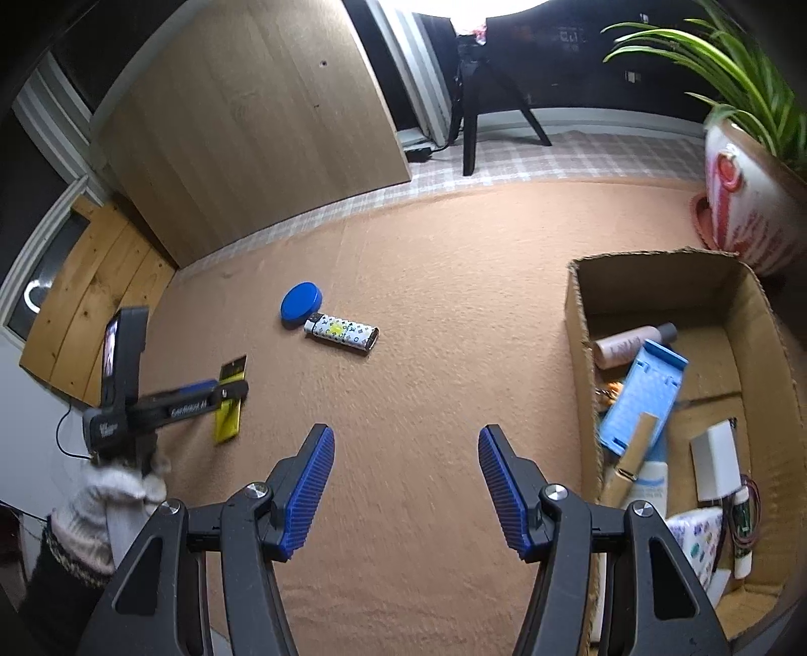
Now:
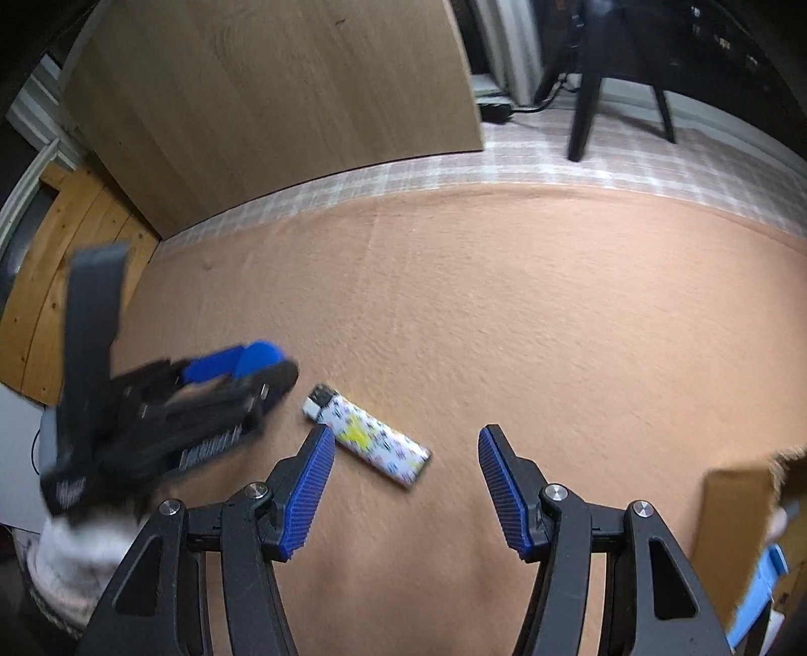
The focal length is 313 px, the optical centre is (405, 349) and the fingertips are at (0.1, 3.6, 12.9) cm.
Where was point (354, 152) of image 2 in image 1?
[329, 191]
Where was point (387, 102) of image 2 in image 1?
[348, 157]
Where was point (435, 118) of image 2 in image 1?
[377, 164]
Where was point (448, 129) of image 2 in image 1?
[387, 170]
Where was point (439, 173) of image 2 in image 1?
[383, 198]
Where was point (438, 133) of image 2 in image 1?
[381, 174]
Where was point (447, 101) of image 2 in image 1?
[384, 152]
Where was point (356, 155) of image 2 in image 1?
[331, 193]
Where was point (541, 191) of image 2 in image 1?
[443, 196]
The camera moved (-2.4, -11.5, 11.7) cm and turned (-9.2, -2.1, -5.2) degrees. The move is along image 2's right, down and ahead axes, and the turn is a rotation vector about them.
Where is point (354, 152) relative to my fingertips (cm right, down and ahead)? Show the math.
Match in image 1: (329, 191)
Lens distortion: large, but it has little effect on this depth
Corrected for the turn = (329, 191) rotated by (9.2, 2.1, 5.2) degrees = (352, 117)
Shift in y = 117 - 152 = -35 px
Pixels from centre = 117 - 349 = -232 px
Depth = (focal length * move down - pixels from centre * move ahead) / shift = (313 * (-11.5) - (-232) * 11.7) / (-35) = (-3599.5 - (-2714.4)) / (-35) = -885.1 / (-35) = 25.3 cm
Right of the camera ≈ -4.9 cm
Down from the camera ≈ -18.8 cm
From the fingertips = (right, down, depth) - fingertips = (-4.9, -18.8, 25.3) - (0.1, 3.6, 12.9) = (-5.0, -22.4, 12.4) cm
Between the fingers? no
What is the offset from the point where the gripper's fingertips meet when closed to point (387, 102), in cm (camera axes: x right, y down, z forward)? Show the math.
Match in image 1: (348, 157)
Lens distortion: too large to triangulate
Depth ≈ 20.5 cm
Right of the camera ≈ -1.5 cm
Down from the camera ≈ -21.1 cm
From the fingertips = (right, down, depth) - fingertips = (-1.5, -21.1, 20.5) - (0.1, 3.6, 12.9) = (-1.6, -24.7, 7.6) cm
Between the fingers? no
